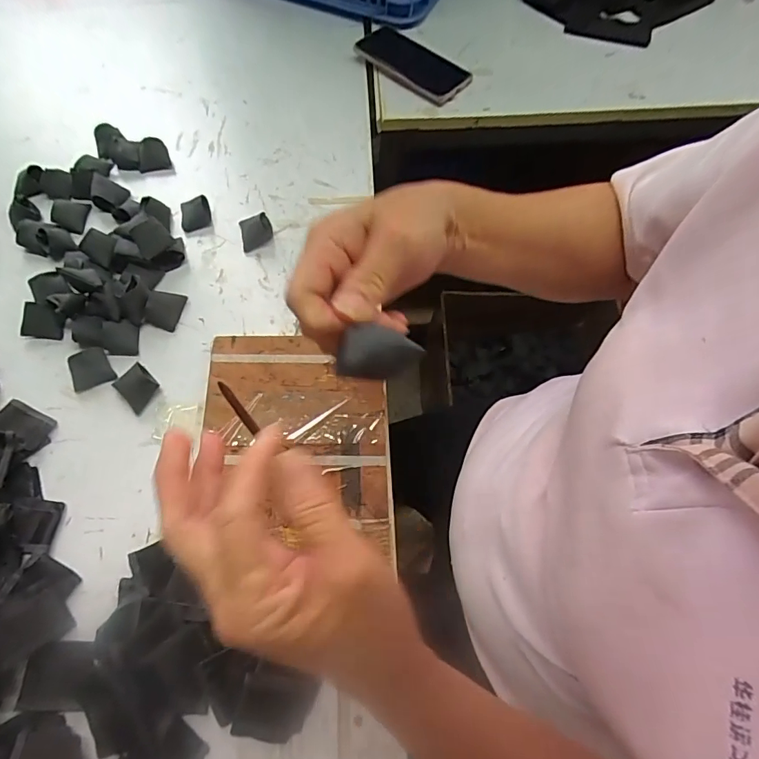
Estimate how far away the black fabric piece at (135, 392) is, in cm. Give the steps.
Edge pixels: (116, 379), (144, 411)
True size ≈ 4.3 cm
Apparent size = √((144 − 116)² + (411 − 379)²) = 43 px
Focal length ≈ 450 px
Depth = focal length × true size ÷ apparent size = 450 × 4.3 ÷ 43 = 45.0 cm
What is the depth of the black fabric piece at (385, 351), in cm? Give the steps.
Edge pixels: (337, 345), (424, 354)
True size ≈ 4.0 cm
Apparent size = √((424 − 337)² + (354 − 345)²) = 87 px
Depth = focal length × true size ÷ apparent size = 450 × 4.0 ÷ 87 = 20.7 cm
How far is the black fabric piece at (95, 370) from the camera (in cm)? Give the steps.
Edge pixels: (71, 375), (110, 361)
True size ≈ 4.3 cm
Apparent size = √((110 − 71)² + (375 − 361)²) = 41 px
Depth = focal length × true size ÷ apparent size = 450 × 4.3 ÷ 41 = 47.2 cm
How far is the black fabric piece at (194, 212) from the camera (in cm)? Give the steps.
Edge pixels: (196, 196), (196, 232)
True size ≈ 4.3 cm
Apparent size = 232 − 196 = 36 px
Depth = focal length × true size ÷ apparent size = 450 × 4.3 ÷ 36 = 53.8 cm
